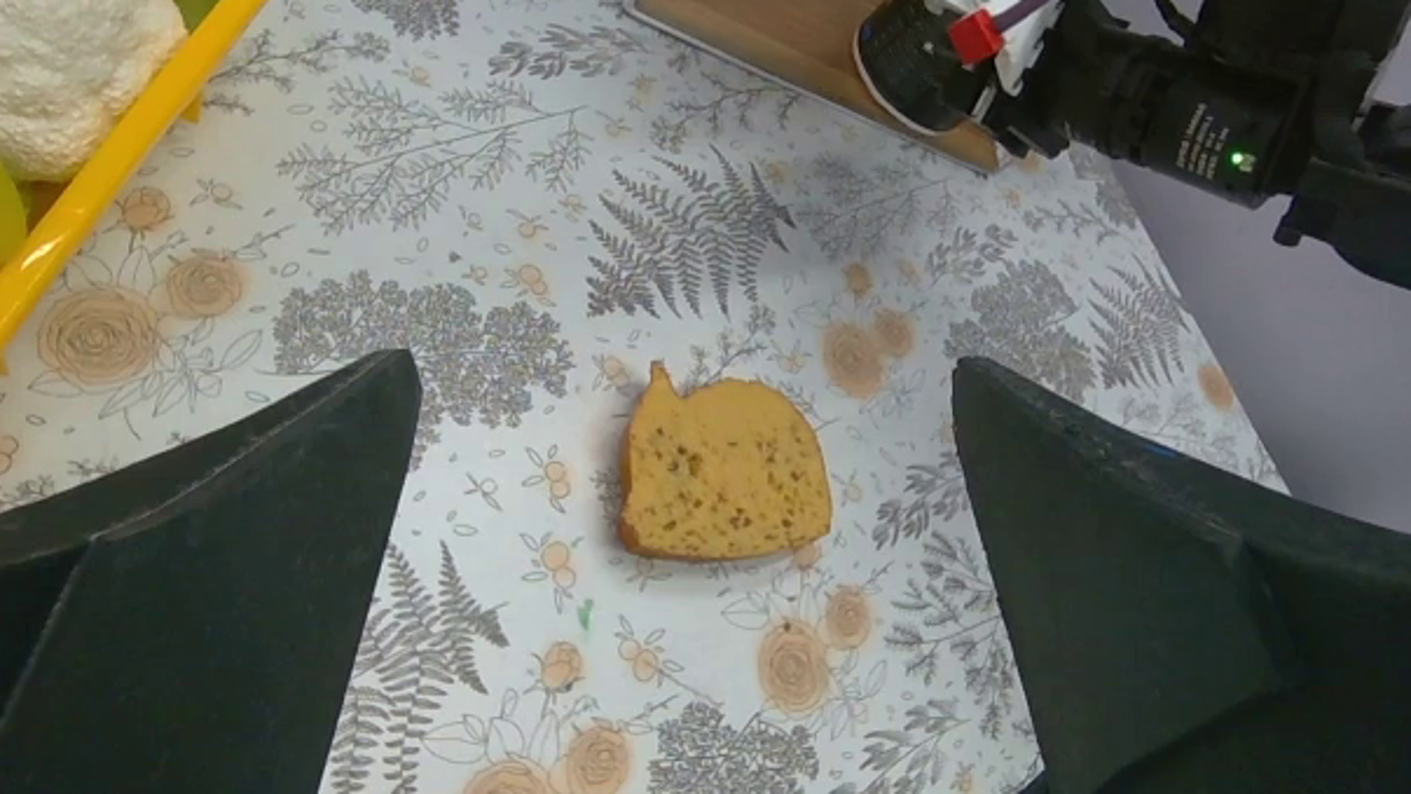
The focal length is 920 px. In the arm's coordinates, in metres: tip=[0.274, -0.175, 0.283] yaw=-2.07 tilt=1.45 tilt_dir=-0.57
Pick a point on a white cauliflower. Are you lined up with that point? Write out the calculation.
White cauliflower: at (71, 22)
Spot straight below the gripper: (334, 626)
Gap right in the image ≈ -0.138 m
Gap up in the image ≈ 0.162 m
Image right, in the arm's axes = (cos(yaw), sin(yaw)) = (cos(-2.07), sin(-2.07)) = (-0.479, -0.878)
Image up, in the arm's axes = (-sin(yaw), cos(yaw)) = (0.878, -0.479)
Move = gap right × image right + gap up × image up = -0.138 × (-0.479, -0.878) + 0.162 × (0.878, -0.479) = (0.208, 0.044) m
Target = tip + move = (0.274, -0.175) + (0.208, 0.044) = (0.482, -0.131) m
Length of the move = √(0.208² + 0.044²) = 0.213 m
Lined up (within 0.02 m)? 0.213 ≥ 0.02, so no
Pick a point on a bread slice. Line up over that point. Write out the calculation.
Bread slice: at (726, 478)
Spot straight below the gripper: (334, 626)
Gap right in the image ≈ 0.154 m
Gap up in the image ≈ 0.075 m
Image right, in the arm's axes = (cos(yaw), sin(yaw)) = (cos(-2.07), sin(-2.07)) = (-0.479, -0.878)
Image up, in the arm's axes = (-sin(yaw), cos(yaw)) = (0.878, -0.479)
Move = gap right × image right + gap up × image up = 0.154 × (-0.479, -0.878) + 0.075 × (0.878, -0.479) = (-0.008, -0.171) m
Target = tip + move = (0.274, -0.175) + (-0.008, -0.171) = (0.266, -0.346) m
Length of the move = √((-0.008)² + (-0.171)²) = 0.171 m
Lined up to begin with (within 0.02 m)? 0.171 ≥ 0.02, so no
